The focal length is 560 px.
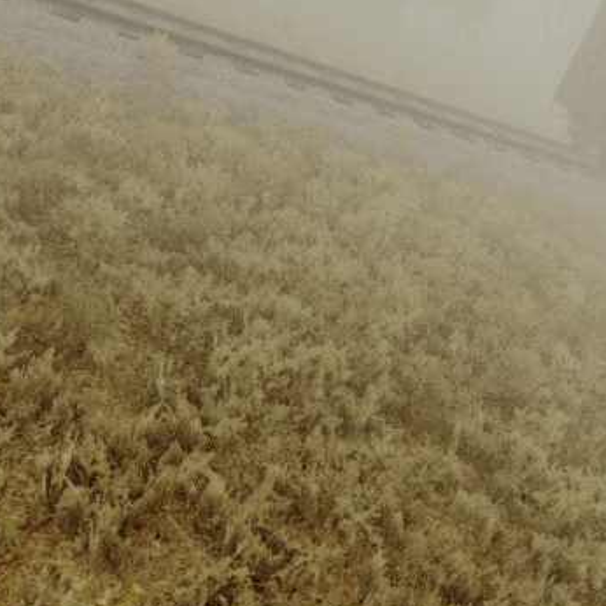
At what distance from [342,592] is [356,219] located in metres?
4.81

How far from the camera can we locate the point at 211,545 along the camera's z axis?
3835mm

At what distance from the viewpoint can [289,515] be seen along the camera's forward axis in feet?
13.6

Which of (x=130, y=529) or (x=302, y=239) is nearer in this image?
(x=130, y=529)

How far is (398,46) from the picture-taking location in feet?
76.9

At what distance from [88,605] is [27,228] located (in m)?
3.63

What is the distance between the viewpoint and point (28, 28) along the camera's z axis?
375 inches

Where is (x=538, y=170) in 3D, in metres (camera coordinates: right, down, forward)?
(5.62, -3.14, 12.52)

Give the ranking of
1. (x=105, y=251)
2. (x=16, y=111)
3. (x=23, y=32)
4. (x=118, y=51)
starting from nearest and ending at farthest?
(x=105, y=251) → (x=16, y=111) → (x=23, y=32) → (x=118, y=51)

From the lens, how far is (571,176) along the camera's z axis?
42.5 ft

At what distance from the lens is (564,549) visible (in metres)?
4.07

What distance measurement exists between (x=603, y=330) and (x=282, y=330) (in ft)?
16.2

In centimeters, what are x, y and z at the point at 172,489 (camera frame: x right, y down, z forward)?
(-82, 123, 393)

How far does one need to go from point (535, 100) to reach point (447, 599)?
79.4 feet

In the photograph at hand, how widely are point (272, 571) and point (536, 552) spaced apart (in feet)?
6.76

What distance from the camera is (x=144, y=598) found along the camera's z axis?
137 inches

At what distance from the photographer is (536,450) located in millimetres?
4511

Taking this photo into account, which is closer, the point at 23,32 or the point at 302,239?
the point at 302,239

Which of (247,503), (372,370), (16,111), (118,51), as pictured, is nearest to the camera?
(247,503)

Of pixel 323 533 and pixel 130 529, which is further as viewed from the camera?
pixel 323 533

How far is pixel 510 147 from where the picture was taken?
13171 millimetres

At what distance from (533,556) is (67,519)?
10.8ft

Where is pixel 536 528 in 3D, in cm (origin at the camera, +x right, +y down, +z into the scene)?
(202, 194, 457)
